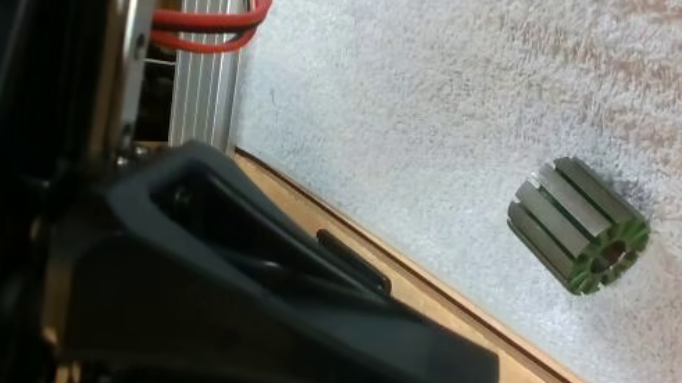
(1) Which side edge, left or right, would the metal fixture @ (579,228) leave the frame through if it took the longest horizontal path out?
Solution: left
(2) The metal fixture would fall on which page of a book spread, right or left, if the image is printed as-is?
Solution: right
